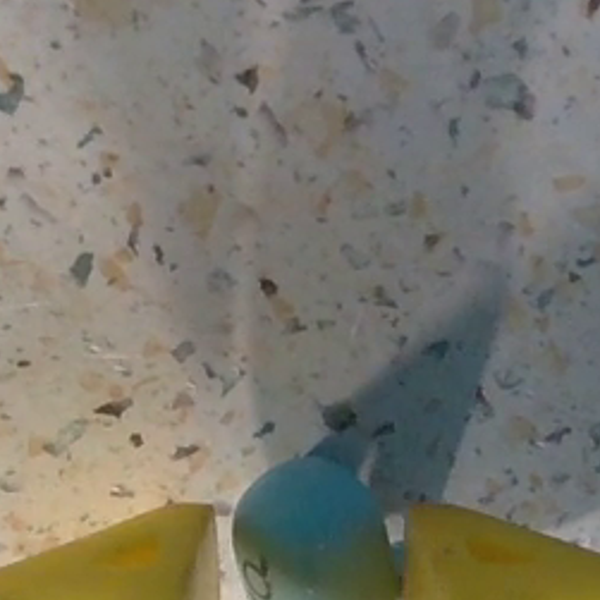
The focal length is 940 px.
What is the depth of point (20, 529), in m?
0.095
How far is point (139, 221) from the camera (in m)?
0.085
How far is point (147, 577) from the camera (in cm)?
7.4
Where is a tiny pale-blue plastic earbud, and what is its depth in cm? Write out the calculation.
Location: (319, 570)
Endpoints: (244, 584), (389, 542)
Apparent size = sqrt((389 - 244)**2 + (584 - 542)**2) = 151 px
Physical size ~ 1.5 cm
Distance from the camera = focal length * physical size / apparent size = 940 * 1.5 / 151 = 9.3 cm
